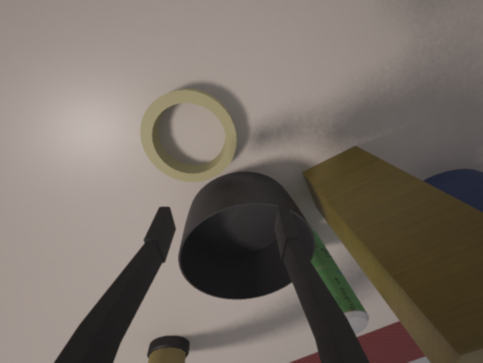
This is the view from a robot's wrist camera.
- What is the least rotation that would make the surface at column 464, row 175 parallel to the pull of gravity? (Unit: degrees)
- ~3 degrees
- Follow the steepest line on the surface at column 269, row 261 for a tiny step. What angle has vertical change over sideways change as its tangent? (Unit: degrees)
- ~87 degrees
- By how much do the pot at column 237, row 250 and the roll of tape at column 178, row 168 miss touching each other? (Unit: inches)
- ~0.5 in
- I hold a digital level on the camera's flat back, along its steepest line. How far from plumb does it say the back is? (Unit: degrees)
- ~60 degrees
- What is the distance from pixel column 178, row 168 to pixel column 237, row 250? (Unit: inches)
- ~6.9 in
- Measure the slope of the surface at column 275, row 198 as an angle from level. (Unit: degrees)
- ~89 degrees
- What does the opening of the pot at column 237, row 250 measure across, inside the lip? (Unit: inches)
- ~6.1 in
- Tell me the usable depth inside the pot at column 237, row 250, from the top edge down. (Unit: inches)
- ~2.9 in
